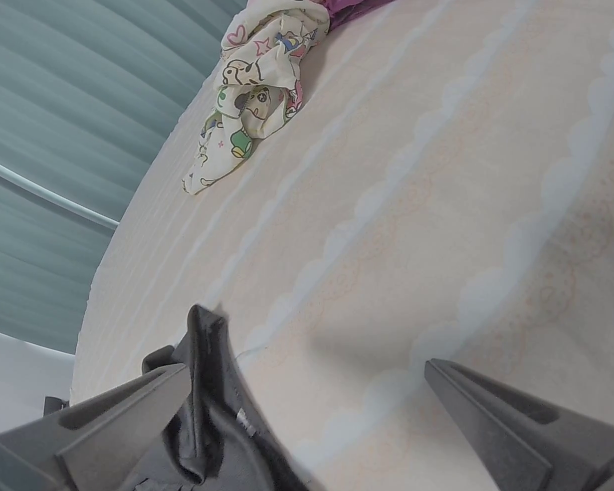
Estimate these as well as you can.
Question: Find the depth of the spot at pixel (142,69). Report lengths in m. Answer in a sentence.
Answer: Looking through the camera, the spot at pixel (142,69) is about 1.041 m away.

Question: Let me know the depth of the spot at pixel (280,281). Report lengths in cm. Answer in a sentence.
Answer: The camera is separated from the spot at pixel (280,281) by 17.0 cm.

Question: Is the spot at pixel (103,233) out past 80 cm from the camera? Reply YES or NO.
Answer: YES

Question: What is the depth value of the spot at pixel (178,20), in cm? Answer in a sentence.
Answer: In camera coordinates, the spot at pixel (178,20) has a depth of 97.6 cm.

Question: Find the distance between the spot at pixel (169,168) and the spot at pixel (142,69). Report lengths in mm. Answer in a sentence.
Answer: Measured point to point, the spot at pixel (169,168) and the spot at pixel (142,69) are 965 mm apart.

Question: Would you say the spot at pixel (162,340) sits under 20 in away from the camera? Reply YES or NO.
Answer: YES

